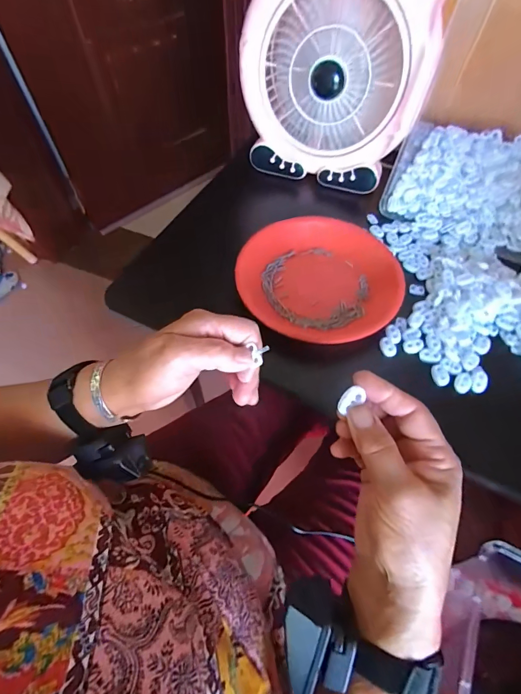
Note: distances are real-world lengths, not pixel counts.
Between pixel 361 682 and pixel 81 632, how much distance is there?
164mm

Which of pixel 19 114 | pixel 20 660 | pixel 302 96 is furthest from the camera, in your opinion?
pixel 19 114

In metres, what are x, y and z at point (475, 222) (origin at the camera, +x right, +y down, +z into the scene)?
(0.295, -0.171, 0.482)

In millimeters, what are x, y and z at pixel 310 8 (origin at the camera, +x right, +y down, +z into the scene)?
(65, -440, 455)

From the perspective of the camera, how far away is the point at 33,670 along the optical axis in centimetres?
15.6

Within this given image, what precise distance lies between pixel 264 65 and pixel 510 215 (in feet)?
1.297

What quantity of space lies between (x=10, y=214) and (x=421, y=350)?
133.8cm

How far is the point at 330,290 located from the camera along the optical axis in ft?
1.425

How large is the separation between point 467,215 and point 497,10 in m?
0.255

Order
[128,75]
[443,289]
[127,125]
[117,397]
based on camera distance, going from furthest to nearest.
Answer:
1. [127,125]
2. [128,75]
3. [443,289]
4. [117,397]

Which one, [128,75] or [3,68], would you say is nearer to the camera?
[3,68]

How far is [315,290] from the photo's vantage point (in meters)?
0.434

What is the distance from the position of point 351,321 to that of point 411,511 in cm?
23.9

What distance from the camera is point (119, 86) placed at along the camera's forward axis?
4.335 feet

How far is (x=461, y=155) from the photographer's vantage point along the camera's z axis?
50.3 cm

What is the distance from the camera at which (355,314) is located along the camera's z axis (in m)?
0.415

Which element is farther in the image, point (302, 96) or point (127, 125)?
point (127, 125)

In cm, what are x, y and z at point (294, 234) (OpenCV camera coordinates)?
(4.5, -15.0, 46.8)

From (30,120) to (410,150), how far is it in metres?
1.279

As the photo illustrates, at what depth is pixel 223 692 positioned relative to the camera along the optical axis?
190mm

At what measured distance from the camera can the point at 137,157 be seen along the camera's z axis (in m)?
1.553

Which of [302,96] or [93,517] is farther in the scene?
[302,96]

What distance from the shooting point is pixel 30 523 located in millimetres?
202
